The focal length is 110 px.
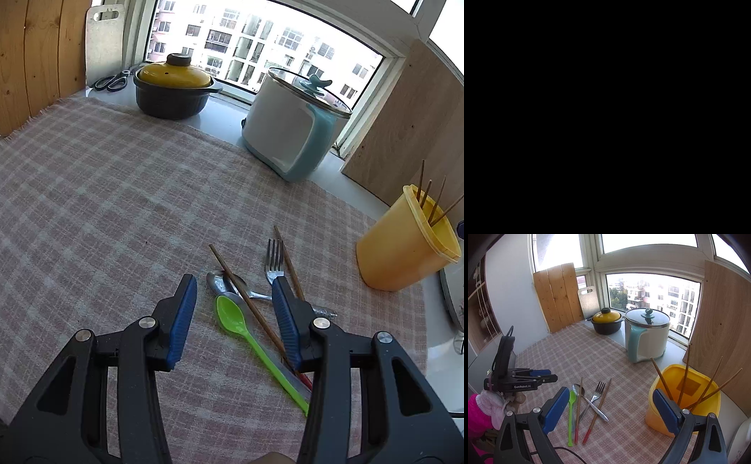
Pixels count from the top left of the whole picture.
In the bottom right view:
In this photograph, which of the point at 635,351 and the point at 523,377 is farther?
the point at 635,351

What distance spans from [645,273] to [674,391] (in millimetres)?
552

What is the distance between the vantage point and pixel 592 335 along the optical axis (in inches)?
22.35

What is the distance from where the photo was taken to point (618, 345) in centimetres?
48.3

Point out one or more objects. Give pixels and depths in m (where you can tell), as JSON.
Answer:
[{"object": "green plastic spoon", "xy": [572, 398]}, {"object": "yellow tub", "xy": [659, 416]}, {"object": "fork", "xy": [600, 388], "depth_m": 0.327}, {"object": "metal spoon", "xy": [579, 390], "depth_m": 0.327}, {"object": "large wood panel", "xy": [724, 322]}]

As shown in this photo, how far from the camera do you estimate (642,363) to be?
388 mm

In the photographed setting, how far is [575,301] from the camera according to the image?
0.650 meters

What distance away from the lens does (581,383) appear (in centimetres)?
34.1

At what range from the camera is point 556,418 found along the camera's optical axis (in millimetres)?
74

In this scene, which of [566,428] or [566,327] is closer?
[566,428]

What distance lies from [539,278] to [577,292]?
0.288 metres

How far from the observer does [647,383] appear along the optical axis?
326 mm

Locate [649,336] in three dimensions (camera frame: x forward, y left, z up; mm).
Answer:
(315, -121, 63)

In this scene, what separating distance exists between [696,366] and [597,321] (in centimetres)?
49.5

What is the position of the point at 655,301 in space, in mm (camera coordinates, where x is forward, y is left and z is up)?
(491, -240, 297)

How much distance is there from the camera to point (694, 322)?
1.192ft

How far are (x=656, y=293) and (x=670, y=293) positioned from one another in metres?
0.080

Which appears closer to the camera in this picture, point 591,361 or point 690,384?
point 690,384
